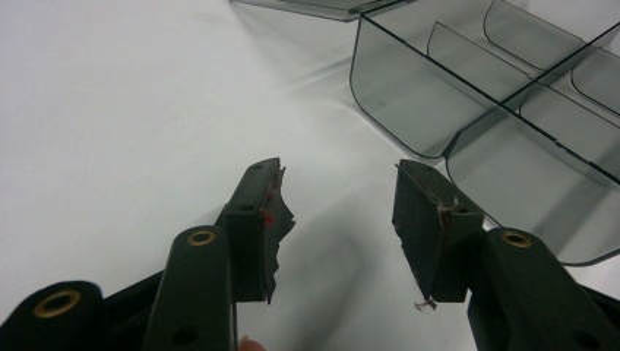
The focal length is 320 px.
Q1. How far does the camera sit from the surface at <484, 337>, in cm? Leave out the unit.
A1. 6.7

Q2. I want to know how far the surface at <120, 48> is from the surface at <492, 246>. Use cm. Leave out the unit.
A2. 20.7

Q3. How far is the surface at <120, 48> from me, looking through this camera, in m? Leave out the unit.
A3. 0.181

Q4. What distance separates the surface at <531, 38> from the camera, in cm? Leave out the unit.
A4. 21.5

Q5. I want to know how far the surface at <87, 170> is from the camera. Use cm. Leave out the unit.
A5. 13.2

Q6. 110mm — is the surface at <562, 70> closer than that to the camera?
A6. no

